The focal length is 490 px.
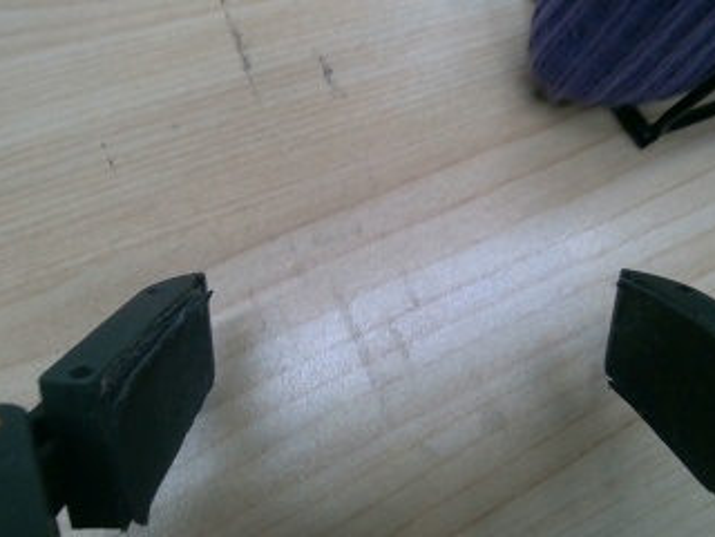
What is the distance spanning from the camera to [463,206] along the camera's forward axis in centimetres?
12.6

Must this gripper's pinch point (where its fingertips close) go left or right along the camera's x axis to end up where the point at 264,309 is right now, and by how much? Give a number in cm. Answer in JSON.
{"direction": "left", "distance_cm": 3.2}

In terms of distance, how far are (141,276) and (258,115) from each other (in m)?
0.05

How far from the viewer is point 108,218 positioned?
0.12m

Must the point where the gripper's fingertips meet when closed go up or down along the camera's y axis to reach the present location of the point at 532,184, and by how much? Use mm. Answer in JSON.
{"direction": "up", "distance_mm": 30}

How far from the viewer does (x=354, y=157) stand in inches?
5.13

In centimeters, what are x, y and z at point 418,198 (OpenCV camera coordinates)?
(1.6, -1.8, 12.6)

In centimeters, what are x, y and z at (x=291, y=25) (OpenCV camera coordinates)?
(-2.0, -7.3, 14.5)

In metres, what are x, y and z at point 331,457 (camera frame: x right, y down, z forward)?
(-0.006, 0.041, 0.106)

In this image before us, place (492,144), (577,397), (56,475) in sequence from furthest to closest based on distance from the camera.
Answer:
1. (492,144)
2. (577,397)
3. (56,475)

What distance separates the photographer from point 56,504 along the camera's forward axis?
0.06 m

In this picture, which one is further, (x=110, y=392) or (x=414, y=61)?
(x=414, y=61)

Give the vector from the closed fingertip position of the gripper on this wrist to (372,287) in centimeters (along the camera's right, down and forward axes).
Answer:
(-0.7, -0.3, 0.5)

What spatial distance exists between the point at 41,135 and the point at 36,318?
5.2 centimetres

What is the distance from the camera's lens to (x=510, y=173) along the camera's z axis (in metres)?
0.13

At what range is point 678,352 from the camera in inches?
2.97

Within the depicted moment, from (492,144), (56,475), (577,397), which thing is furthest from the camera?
(492,144)

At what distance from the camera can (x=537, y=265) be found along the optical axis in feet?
0.40

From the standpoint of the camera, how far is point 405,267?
0.395 feet

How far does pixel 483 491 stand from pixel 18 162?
0.14 metres

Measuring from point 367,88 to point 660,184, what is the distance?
0.274ft

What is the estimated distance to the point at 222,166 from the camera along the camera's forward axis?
129mm

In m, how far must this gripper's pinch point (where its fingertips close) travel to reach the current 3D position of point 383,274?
0.01

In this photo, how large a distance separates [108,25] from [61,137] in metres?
0.04

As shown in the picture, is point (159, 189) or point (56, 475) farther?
point (159, 189)

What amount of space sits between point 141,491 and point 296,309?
55mm

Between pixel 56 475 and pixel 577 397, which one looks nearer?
pixel 56 475
